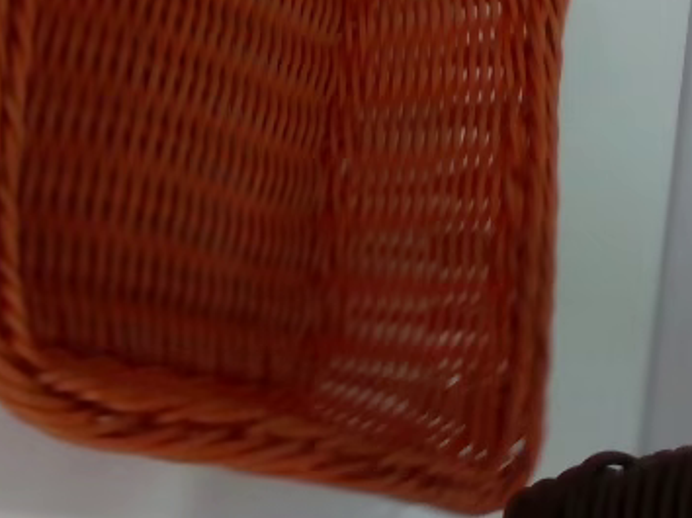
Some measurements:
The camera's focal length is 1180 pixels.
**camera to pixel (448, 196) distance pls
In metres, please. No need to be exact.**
0.42 metres

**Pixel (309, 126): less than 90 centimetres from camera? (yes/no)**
yes

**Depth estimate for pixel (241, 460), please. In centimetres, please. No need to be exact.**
29 centimetres

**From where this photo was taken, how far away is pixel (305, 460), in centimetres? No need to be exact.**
31 centimetres

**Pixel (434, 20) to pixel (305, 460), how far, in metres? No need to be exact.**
0.20 metres

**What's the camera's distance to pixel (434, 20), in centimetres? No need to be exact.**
44 centimetres

